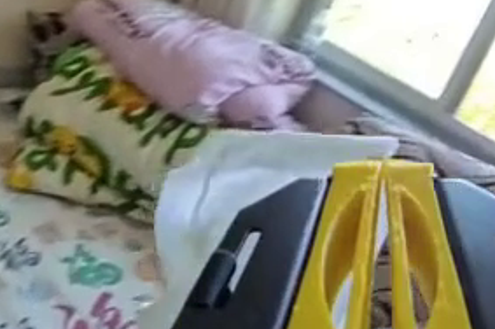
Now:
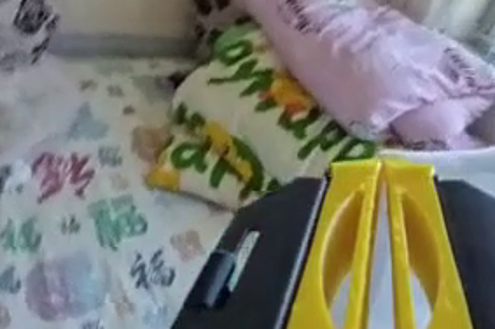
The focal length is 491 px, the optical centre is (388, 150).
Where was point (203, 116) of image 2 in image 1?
[51, 122]
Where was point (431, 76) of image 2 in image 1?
[250, 64]
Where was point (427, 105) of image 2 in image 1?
[250, 88]
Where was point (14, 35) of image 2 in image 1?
out of view
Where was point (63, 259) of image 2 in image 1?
out of view
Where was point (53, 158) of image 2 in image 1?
out of view
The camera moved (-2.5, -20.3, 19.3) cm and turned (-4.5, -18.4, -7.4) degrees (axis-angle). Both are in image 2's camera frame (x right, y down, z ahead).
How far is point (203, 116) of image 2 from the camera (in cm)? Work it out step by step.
Same point in image 1: (51, 122)
Lens distortion: too large to triangulate
Depth by eye ≈ 135.7 cm
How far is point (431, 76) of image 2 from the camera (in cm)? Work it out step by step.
Same point in image 1: (250, 64)
Lens distortion: small
Without the rotation = (250, 64) rotated by (4.5, 18.4, 7.4) degrees = (424, 20)
Shift in y = 20 − 76 = -56 px
Pixels from centre = 20 − 150 = -130 px
Depth = (focal length × move down − pixels from centre × move ahead) / shift = (491 × (-20.3) − (-130) × 19.3) / (-56) = (-9967.3 − (-2509)) / (-56) = -7458.3 / (-56) = 133.2 cm
